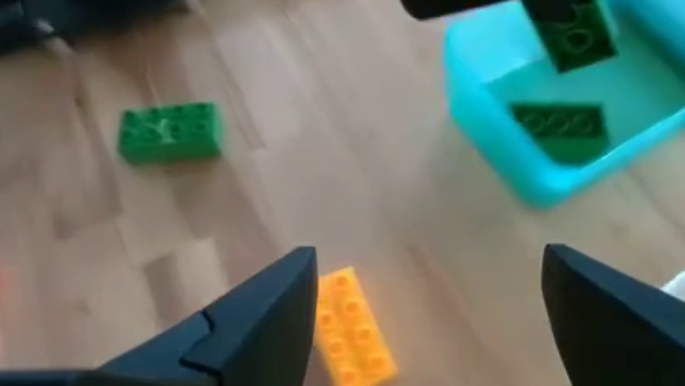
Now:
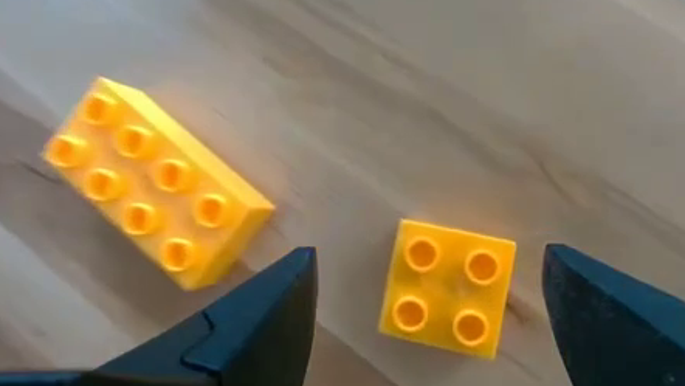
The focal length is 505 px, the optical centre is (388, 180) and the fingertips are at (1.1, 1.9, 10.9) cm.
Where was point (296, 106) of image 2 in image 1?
[432, 329]
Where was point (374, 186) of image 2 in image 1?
out of view
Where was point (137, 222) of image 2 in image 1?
[334, 349]
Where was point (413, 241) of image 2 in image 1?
out of view
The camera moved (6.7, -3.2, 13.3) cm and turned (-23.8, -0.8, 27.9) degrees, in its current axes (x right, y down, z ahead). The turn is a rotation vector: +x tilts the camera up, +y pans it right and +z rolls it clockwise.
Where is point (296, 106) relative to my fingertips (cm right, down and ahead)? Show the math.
In image 1: (432, 329)
Lens distortion: small
With the camera's turn undone = (432, 329) rotated by (23.8, 0.8, -27.9) degrees = (451, 84)
Disparity in x = 451 - 296 = 155 px
Pixels from centre = 451 - 388 = 63 px
Depth = (focal length * move right - pixels from centre * move ahead) / disparity = (505 * 6.7 - 63 * 13.3) / 155 = (3383.5 - 837.9) / 155 = 2545.6 / 155 = 16.4 cm
Right of the camera = (x - centre x) * depth / focal length = (296 - 388) * 16.4 / 505 = -3.0 cm
Down from the camera = (y - centre y) * depth / focal length = (106 - 180) * 16.4 / 505 = -2.4 cm
From the fingertips = (right, down, depth) - fingertips = (-3.0, -2.4, 16.4) - (1.1, 1.9, 10.9) = (-4.1, -4.3, 5.5) cm
Between the fingers? no
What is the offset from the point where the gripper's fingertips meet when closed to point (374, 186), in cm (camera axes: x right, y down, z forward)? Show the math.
In image 1: out of view, so can't triangulate
Estimated depth: about 15.8 cm
Right of the camera = (x - centre x) * depth / focal length = (374 - 388) * 15.8 / 505 = -0.4 cm
Down from the camera = (y - centre y) * depth / focal length = (186 - 180) * 15.8 / 505 = 0.2 cm
From the fingertips = (right, down, depth) - fingertips = (-0.4, 0.2, 15.8) - (1.1, 1.9, 10.9) = (-1.5, -1.7, 4.9) cm
Between the fingers? no
